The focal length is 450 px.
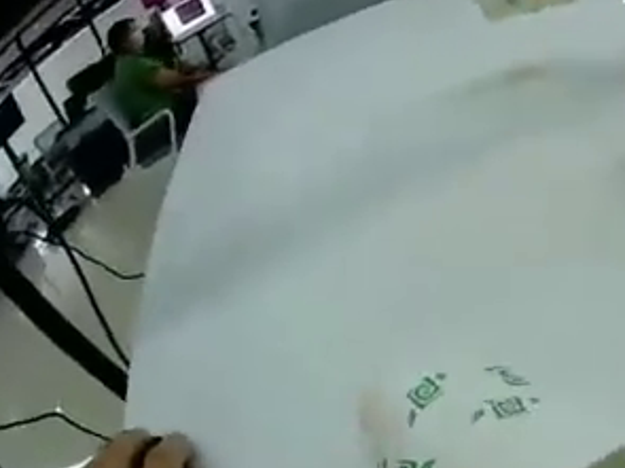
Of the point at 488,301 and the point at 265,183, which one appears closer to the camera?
the point at 488,301

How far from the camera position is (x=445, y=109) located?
0.415 metres

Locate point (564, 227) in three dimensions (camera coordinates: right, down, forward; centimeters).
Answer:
(14.6, -0.7, 23.4)

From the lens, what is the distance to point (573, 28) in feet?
1.579

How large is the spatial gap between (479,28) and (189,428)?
2.093 feet

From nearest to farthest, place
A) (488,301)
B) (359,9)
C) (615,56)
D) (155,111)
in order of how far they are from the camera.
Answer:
1. (488,301)
2. (615,56)
3. (359,9)
4. (155,111)

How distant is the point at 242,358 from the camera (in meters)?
0.283

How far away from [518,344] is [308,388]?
116 mm

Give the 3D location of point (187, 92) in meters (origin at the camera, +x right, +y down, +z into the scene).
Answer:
(-0.697, -0.746, 2.245)

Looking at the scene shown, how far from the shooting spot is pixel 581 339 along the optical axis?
0.583 feet

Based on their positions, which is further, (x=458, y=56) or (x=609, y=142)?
(x=458, y=56)

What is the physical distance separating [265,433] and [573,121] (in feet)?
1.052

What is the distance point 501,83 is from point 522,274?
0.897ft

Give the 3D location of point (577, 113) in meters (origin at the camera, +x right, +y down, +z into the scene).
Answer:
(0.211, -0.110, 0.319)

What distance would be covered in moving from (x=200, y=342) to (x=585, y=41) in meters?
0.521

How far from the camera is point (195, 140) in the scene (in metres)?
0.753

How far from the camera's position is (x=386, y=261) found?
0.934 ft

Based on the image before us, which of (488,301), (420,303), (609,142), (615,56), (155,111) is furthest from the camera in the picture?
(155,111)

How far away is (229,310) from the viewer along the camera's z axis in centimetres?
33.0

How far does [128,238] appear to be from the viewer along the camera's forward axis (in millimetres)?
2715

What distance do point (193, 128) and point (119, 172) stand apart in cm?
306.6

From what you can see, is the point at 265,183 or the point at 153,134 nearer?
the point at 265,183

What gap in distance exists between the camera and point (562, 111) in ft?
1.086
